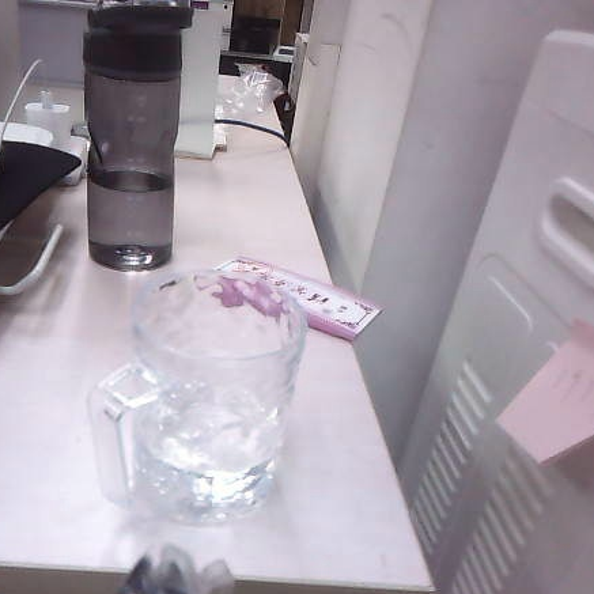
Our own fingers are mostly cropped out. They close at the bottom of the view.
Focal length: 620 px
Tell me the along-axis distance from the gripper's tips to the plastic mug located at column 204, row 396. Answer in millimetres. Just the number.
143
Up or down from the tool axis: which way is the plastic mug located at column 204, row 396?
down
